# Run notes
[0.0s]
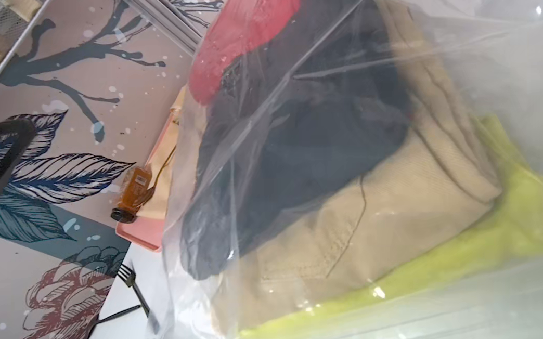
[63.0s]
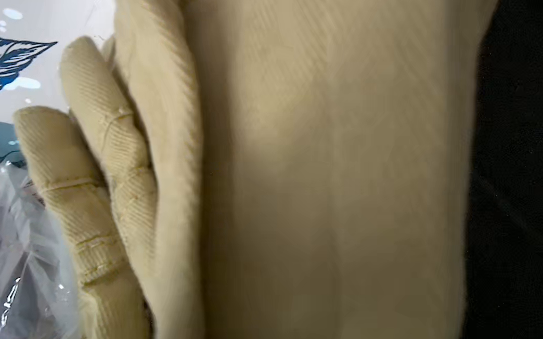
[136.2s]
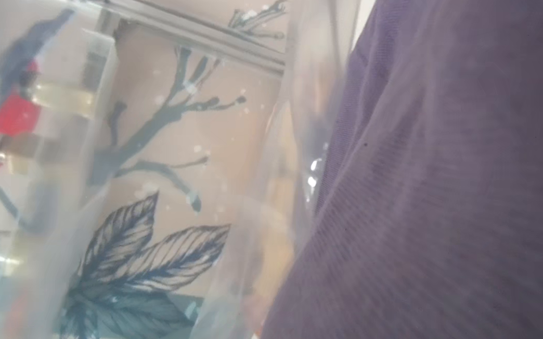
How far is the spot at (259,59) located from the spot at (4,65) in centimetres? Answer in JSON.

{"result_cm": 45.0}

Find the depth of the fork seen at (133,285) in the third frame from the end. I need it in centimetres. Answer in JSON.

{"result_cm": 60.8}

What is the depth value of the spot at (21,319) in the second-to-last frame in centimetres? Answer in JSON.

{"result_cm": 39.1}

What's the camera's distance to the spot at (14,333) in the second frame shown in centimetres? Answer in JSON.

{"result_cm": 40.6}

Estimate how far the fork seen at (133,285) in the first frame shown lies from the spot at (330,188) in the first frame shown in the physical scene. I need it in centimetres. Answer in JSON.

{"result_cm": 48.9}

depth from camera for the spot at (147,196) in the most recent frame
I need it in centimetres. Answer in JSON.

{"result_cm": 64.8}

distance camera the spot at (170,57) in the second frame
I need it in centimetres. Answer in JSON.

{"result_cm": 7.2}

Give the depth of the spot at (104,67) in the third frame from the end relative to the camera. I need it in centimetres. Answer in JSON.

{"result_cm": 77.1}

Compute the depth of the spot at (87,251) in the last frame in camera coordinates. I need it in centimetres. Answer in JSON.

{"result_cm": 61.0}

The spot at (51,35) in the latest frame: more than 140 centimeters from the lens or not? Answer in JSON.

{"result": false}

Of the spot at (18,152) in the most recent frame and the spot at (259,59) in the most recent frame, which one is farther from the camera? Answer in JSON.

{"result": "spot at (259,59) in the most recent frame"}

